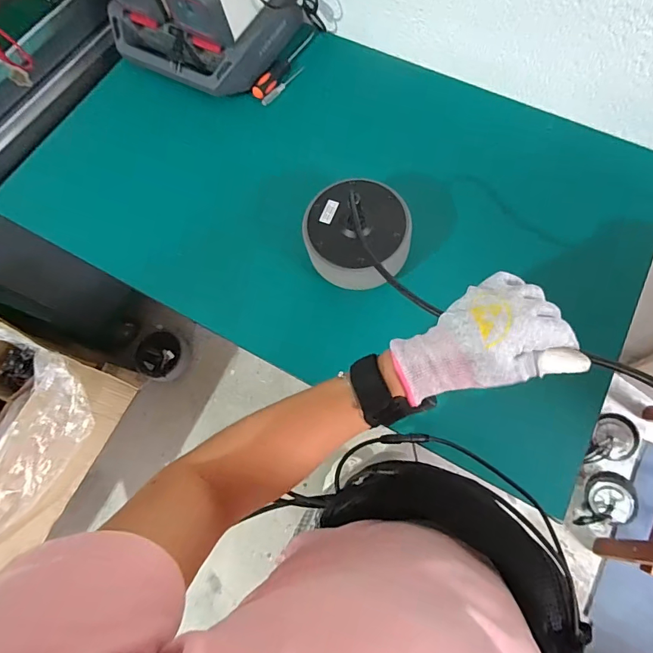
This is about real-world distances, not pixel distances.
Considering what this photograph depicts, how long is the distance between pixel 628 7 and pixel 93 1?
91.8 cm

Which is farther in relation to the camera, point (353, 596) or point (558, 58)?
point (558, 58)

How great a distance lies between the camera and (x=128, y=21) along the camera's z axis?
2.516ft

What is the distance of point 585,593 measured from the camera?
111.5 centimetres

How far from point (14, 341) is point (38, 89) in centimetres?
57.3

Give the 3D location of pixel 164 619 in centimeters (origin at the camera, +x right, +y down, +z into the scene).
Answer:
(-6.4, 11.9, 19.0)

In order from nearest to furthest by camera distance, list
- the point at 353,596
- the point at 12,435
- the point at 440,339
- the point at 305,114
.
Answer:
the point at 353,596 < the point at 440,339 < the point at 305,114 < the point at 12,435

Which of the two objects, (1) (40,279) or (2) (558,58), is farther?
(1) (40,279)

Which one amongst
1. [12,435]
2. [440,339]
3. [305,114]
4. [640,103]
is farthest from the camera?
[12,435]

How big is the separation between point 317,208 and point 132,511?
41.2 centimetres

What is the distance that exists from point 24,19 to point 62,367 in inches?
26.60

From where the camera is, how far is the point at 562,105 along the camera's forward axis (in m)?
0.66

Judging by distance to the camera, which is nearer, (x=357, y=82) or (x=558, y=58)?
(x=558, y=58)

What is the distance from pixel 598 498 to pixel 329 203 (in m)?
1.11

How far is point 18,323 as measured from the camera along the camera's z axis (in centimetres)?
111.8

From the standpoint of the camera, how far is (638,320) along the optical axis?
105.7 centimetres

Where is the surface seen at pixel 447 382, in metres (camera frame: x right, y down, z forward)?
(0.093, 0.040, 0.312)

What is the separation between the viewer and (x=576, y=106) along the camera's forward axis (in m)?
0.65

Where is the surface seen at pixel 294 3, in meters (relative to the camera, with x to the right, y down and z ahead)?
(-0.050, -0.580, 0.732)

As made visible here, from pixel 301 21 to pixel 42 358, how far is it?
88.5 cm

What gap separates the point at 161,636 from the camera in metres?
0.18

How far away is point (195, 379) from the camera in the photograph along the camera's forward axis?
1384mm

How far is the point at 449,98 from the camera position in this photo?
750 mm
